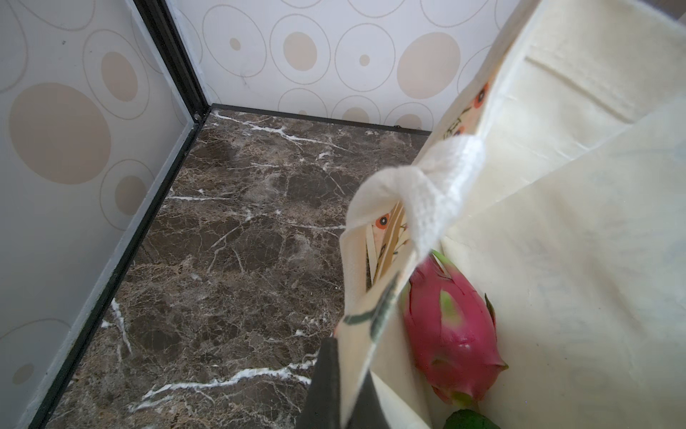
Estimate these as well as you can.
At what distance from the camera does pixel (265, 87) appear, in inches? 18.4 in
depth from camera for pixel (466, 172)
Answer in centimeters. 6.6 cm
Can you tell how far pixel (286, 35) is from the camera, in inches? 15.5 in
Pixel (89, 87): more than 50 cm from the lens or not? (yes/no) no
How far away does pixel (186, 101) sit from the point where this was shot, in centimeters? 47.1 cm
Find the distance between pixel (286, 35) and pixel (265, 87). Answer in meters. 0.103 m
